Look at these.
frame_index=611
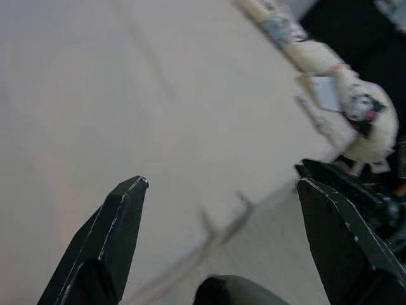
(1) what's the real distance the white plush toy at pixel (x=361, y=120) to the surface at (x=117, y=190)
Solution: 114.9 cm
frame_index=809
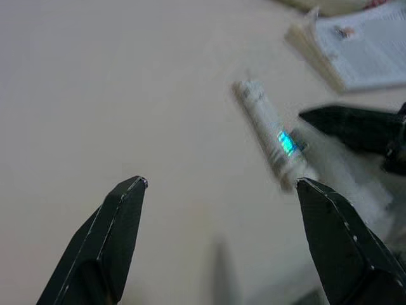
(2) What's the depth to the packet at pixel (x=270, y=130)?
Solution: 27.6 cm
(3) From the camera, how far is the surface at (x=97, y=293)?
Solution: 6.8 cm
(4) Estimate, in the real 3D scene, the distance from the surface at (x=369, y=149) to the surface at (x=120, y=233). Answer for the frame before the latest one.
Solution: 112.9 cm
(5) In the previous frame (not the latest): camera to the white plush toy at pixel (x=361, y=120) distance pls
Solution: 102.6 cm
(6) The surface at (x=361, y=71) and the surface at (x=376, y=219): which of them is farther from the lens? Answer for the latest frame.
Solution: The surface at (x=361, y=71)
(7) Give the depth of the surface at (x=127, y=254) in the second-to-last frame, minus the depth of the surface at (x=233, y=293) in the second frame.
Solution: -9.9 cm
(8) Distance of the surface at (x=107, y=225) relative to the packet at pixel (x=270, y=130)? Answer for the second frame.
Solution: 22.9 cm
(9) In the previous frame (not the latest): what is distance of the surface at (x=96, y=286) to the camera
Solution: 6.8 cm
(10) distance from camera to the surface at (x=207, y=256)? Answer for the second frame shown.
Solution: 19.4 cm
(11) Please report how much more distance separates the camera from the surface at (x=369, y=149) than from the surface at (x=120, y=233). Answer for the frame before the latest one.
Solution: 91.6 cm
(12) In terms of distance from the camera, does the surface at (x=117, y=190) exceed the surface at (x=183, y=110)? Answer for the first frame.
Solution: No
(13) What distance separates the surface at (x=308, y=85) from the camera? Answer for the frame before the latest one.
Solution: 92.8 cm
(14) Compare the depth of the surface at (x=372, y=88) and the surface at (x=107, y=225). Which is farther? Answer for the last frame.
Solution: The surface at (x=372, y=88)
